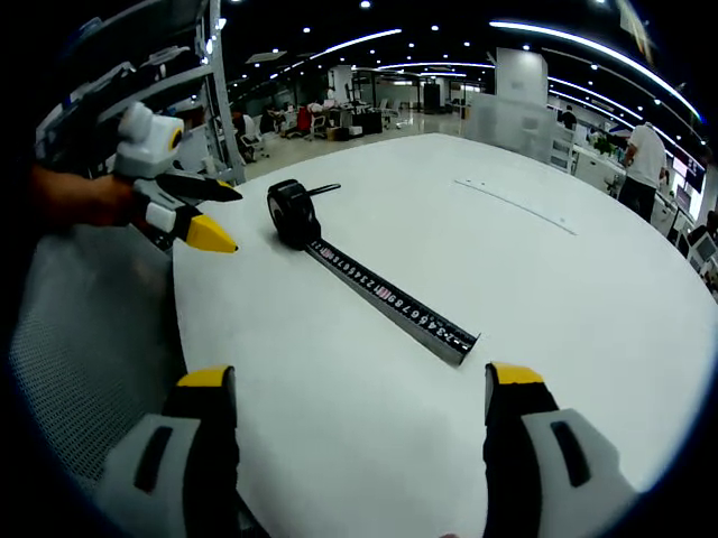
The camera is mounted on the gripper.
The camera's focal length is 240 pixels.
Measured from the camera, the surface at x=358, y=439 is 5.5 inches away.
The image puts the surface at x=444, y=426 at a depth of 5.5 inches.
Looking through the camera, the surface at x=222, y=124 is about 29.9 inches away.
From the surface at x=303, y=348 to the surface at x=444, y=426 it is 5.4 inches.
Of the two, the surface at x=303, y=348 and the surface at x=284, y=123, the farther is the surface at x=284, y=123.
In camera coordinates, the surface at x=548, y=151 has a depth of 28.0 inches.
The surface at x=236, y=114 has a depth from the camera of 119.1 inches.
